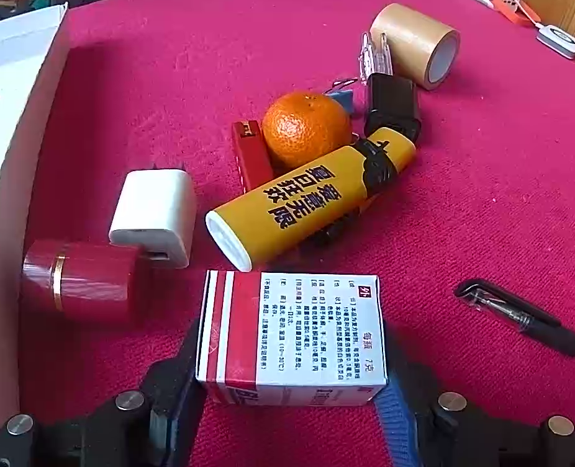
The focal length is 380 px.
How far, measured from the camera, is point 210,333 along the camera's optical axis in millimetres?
94

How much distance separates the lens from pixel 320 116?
161mm

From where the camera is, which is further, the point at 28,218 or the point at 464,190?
the point at 464,190

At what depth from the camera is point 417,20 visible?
0.705 feet

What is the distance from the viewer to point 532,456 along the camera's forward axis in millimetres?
60

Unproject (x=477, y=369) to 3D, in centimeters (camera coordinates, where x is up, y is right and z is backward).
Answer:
(-5.1, 7.2, -12.5)

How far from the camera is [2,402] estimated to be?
86 mm

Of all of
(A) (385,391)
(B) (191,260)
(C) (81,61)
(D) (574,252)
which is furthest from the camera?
(C) (81,61)

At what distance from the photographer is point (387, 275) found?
14.8 centimetres

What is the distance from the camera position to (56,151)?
17.5 cm

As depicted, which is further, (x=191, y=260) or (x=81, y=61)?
(x=81, y=61)

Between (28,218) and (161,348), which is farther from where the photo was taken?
(28,218)

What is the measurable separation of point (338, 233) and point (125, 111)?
0.464 feet

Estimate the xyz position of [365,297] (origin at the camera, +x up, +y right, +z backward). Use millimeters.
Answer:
(-17, 21, -103)

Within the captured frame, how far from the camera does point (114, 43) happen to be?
255 millimetres

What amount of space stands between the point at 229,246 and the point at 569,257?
0.173m

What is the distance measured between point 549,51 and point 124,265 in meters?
0.520

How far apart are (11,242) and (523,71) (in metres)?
0.415

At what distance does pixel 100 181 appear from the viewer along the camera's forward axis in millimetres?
164

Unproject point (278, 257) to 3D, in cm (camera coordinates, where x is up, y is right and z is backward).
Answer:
(-0.8, -0.3, -12.4)

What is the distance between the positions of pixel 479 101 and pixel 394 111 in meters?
0.106

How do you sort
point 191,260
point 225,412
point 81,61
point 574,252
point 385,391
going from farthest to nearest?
point 81,61 > point 574,252 > point 191,260 > point 225,412 > point 385,391

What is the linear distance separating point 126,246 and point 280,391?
2.63 inches
